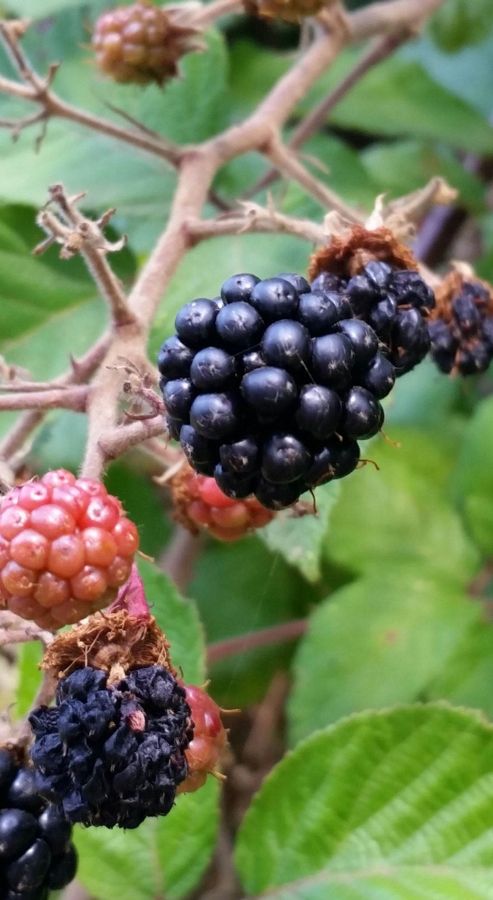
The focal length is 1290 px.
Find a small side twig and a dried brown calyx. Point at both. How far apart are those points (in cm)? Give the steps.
Small side twig: pixel (85, 246), depth ~ 12.4 cm
Dried brown calyx: pixel (113, 638), depth ~ 11.0 cm
Offset in the image plane ~ 3.6 cm
Depth offset = 12.4 - 11.0 = 1.4 cm
Straight-line distance = sqrt(offset in the image plane**2 + depth offset**2) = sqrt(3.6**2 + 1.4**2) = 3.9 cm
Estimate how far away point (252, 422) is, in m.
0.11
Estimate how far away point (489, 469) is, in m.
0.18
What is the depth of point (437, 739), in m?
0.14
